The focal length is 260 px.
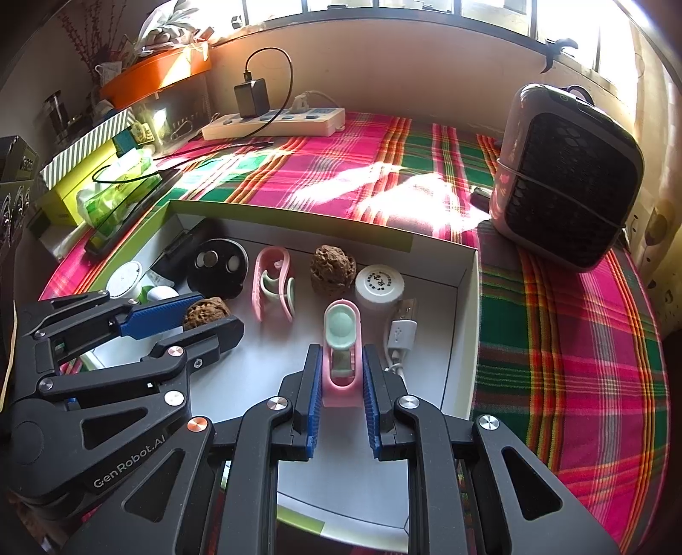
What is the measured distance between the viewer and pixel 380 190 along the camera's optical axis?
0.229 meters

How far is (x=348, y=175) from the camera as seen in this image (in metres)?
0.247

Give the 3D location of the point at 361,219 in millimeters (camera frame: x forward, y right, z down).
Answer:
(203, 17, -53)

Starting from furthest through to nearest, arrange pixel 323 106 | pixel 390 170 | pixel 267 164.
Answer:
pixel 323 106 > pixel 267 164 > pixel 390 170

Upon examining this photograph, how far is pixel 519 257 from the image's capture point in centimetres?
17.3

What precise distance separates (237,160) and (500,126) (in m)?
0.439

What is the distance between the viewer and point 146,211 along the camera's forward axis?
0.811 ft

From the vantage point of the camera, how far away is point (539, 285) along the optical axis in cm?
15.4

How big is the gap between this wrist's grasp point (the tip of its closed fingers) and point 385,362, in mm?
23

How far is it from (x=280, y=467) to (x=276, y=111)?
47.4cm

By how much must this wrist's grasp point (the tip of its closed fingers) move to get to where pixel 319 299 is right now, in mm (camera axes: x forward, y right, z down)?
(27, -13, -28)

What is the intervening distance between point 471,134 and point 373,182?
0.866ft

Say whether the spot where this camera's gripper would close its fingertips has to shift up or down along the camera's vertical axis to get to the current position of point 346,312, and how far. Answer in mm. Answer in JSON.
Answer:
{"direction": "up", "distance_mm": 24}

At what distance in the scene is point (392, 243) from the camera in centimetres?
14.9

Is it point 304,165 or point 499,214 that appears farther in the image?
point 304,165

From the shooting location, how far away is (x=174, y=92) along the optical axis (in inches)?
13.70

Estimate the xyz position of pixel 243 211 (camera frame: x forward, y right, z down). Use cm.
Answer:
(17.1, -6.7, -5.2)

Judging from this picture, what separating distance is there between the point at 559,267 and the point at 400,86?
39.8 cm

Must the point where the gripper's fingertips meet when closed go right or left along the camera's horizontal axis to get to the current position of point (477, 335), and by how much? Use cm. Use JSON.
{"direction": "right", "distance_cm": 5.8}

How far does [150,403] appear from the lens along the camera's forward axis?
0.216ft

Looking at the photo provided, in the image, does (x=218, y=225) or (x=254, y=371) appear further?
(x=218, y=225)

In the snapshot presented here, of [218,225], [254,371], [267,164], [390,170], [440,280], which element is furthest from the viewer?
[267,164]

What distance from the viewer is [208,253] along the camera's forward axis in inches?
5.86

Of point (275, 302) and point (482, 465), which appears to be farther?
point (275, 302)

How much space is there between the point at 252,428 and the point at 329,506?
66 millimetres

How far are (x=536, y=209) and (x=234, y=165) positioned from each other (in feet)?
1.069

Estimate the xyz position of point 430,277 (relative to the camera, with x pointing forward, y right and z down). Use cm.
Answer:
(15.7, 5.7, -0.6)
